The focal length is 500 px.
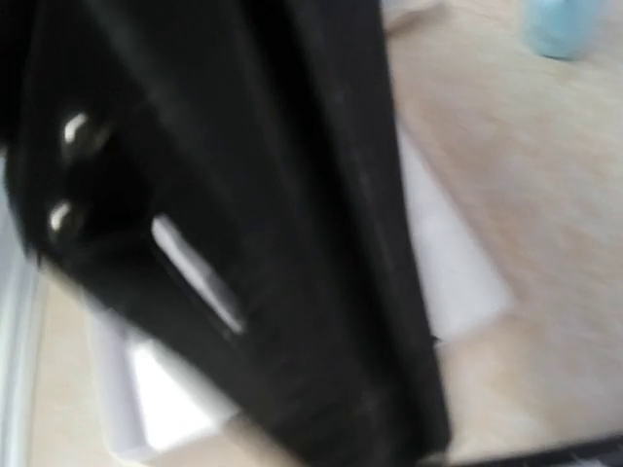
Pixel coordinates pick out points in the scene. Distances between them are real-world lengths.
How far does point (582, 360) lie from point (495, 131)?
215mm

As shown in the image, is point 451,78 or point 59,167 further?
point 451,78

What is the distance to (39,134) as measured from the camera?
0.064 meters

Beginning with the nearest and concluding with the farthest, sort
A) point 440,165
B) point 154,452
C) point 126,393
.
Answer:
point 154,452 < point 126,393 < point 440,165

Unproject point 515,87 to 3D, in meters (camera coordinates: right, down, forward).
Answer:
(0.205, -0.144, 0.456)

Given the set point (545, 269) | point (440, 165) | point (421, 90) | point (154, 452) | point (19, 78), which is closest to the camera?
point (19, 78)

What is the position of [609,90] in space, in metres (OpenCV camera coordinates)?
(0.303, -0.143, 0.441)

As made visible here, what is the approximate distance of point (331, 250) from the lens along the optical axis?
0.215ft

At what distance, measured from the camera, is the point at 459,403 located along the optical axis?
0.996 ft

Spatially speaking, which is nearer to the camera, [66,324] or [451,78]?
[66,324]

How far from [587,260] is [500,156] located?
11.7cm

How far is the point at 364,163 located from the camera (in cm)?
7.1

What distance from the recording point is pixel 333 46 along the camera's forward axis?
7.2cm

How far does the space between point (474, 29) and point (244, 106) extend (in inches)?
21.04

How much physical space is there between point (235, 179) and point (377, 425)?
3.8cm

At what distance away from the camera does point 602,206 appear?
371mm

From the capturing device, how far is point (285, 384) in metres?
0.058

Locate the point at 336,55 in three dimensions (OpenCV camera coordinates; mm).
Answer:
(4, -27, 72)

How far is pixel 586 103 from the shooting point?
1.425ft

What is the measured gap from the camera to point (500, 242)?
1.196ft

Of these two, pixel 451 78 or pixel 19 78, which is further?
pixel 451 78

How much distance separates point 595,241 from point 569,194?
48mm

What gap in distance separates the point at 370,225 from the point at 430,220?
0.323m
